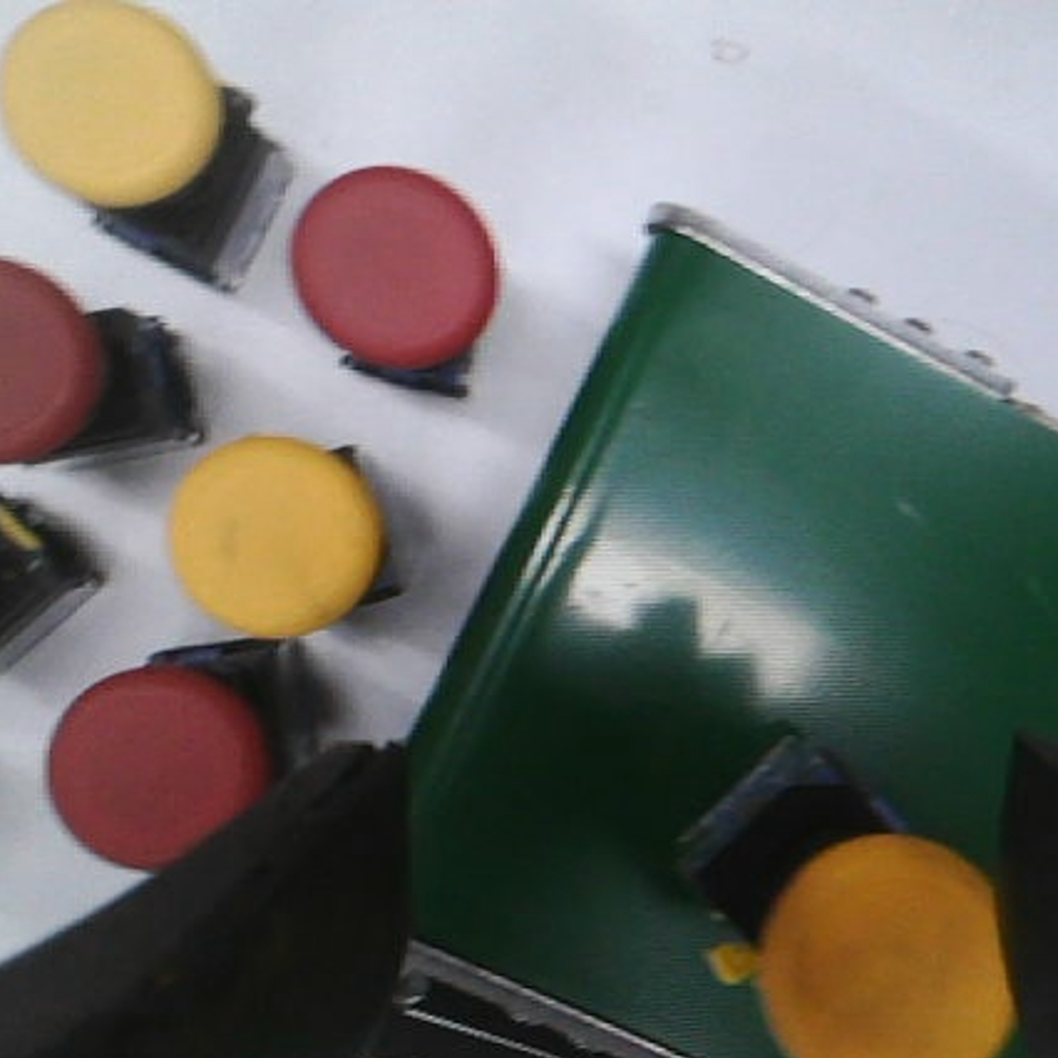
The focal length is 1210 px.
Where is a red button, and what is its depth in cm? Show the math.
Position in the image: (6, 346)
Edge pixels: (9, 262), (9, 460)
Span in the image = 460 - 262 = 198 px
True span ≈ 3.6 cm
Depth = focal length × true span / span in the image = 1210 × 3.6 / 198 = 22.0 cm
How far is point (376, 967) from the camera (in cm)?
11.0
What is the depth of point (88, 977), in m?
0.07
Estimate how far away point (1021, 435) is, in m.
0.25
